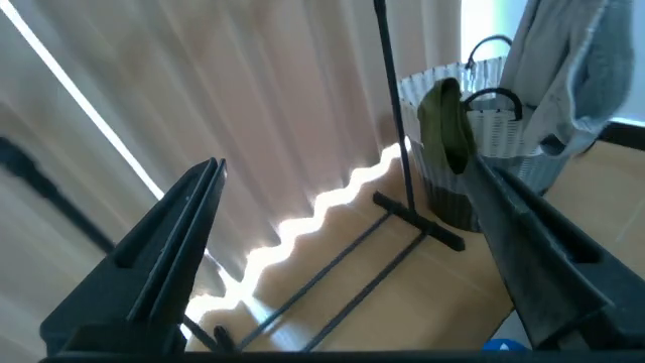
please estimate depth for the point at (215, 107)
A rough figure will do.
0.88 metres
The point at (308, 204) and the point at (134, 122): which one is nearer to the camera?
the point at (134, 122)
what is distance of the point at (201, 331) to the camera
A rough figure will do.
0.76 metres
Need the closer of the point at (87, 192) and the point at (203, 306) to the camera.
the point at (87, 192)
Please tell me the depth of the point at (115, 154) as seen from the camera. A rough figure will do.
0.77 metres
